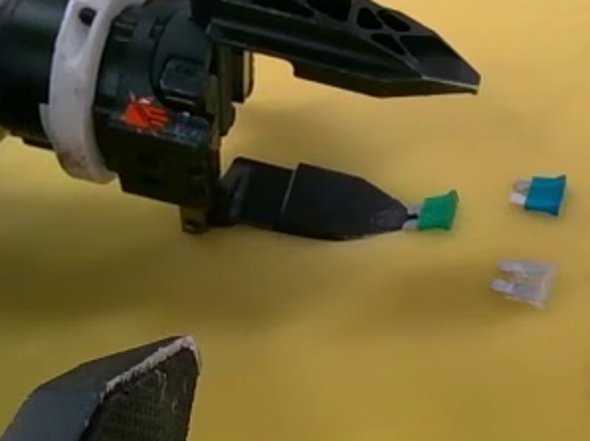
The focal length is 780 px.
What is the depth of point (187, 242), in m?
0.287
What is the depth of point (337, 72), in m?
0.215
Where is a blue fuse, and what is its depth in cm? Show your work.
Pixel: (541, 196)
Edges: (514, 186), (562, 196)
Size in pixels = √((562 − 514)² + (196 − 186)²) = 49 px
Real size ≈ 1.9 cm
Distance = focal length × real size ÷ size in pixels = 780 × 1.9 ÷ 49 = 30.2 cm
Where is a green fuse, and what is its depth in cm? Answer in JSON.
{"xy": [436, 216], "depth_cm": 28.4}
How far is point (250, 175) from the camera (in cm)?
29.1
